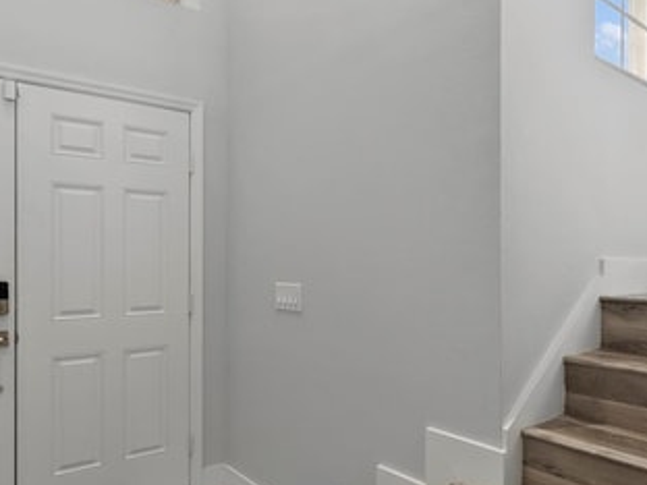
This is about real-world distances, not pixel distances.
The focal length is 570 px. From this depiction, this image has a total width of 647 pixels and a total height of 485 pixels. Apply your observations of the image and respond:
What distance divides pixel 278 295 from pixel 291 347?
26 cm

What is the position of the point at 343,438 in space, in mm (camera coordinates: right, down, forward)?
(88, 816, 2300)

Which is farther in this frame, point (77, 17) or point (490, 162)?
point (77, 17)

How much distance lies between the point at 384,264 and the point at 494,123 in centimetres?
66

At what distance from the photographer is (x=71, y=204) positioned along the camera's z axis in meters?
2.72

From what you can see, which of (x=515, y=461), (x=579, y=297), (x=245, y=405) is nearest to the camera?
(x=515, y=461)

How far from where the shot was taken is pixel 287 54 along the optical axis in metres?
2.74

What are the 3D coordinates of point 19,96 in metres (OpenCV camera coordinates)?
(-1.32, -0.63, 2.62)

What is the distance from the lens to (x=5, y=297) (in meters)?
2.53

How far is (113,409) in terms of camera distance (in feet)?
9.12

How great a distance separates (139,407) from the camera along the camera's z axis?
2.85 metres

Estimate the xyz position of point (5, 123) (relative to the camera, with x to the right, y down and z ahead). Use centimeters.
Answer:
(-136, -51, 258)

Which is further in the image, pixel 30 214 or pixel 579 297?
pixel 30 214

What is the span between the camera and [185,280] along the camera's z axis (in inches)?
118

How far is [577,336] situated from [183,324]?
193cm

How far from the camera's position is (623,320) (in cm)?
204

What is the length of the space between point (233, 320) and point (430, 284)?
1441mm

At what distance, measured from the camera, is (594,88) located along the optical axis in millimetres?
2178

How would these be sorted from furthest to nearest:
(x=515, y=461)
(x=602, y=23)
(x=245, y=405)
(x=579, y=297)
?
1. (x=245, y=405)
2. (x=602, y=23)
3. (x=579, y=297)
4. (x=515, y=461)

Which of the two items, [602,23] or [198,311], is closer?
[602,23]

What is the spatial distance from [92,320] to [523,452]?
202 cm

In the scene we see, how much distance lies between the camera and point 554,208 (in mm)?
1948

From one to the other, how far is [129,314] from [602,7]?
2593mm
